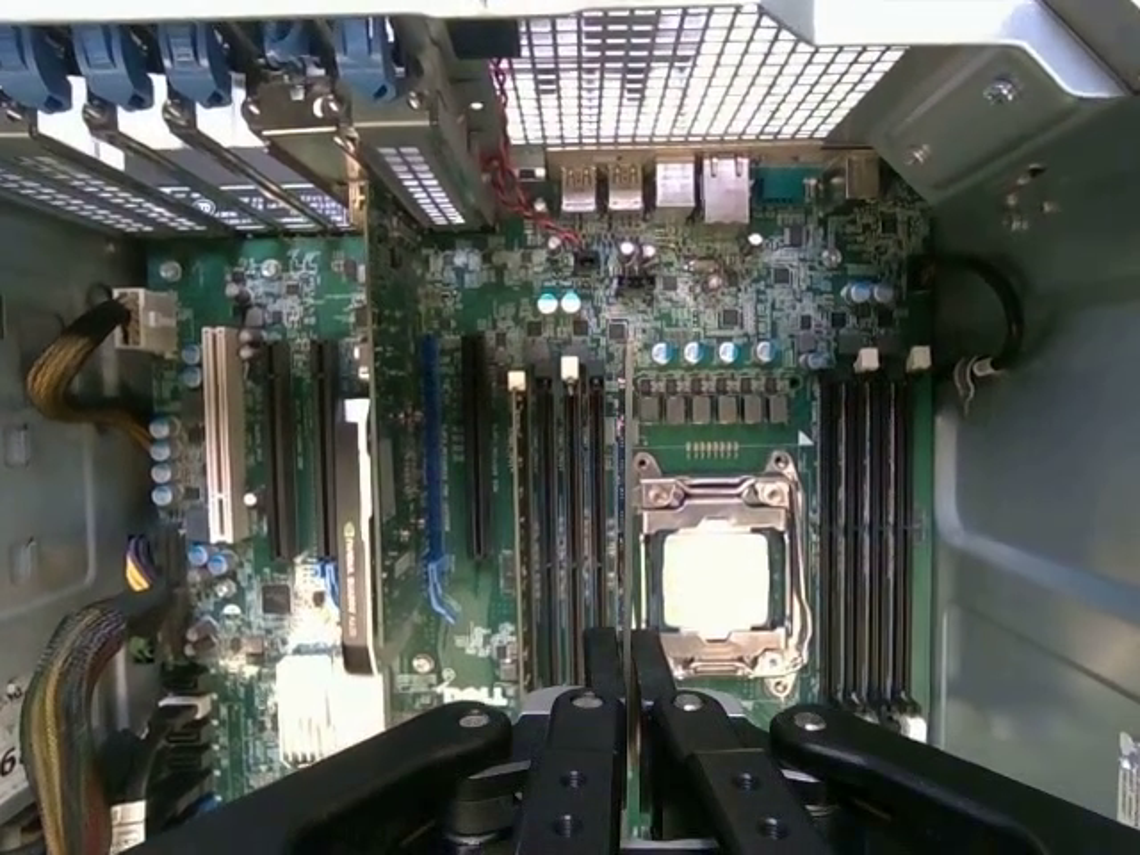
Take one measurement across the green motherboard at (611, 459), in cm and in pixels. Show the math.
True size ≈ 31.9 cm
Opposite edges: (162, 512), (930, 422)
Size in the image = √((930 − 162)² + (512 − 422)²) = 773 px
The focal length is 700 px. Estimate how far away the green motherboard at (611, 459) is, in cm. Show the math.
Distance = focal length × true size ÷ size in the image = 700 × 31.9 ÷ 773 = 28.9 cm
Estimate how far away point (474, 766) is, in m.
0.095
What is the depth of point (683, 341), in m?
0.285
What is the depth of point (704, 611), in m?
0.284
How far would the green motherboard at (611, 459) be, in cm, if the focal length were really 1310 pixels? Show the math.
Distance = focal length × true size ÷ size in the image = 1310 × 31.9 ÷ 773 = 54.1 cm
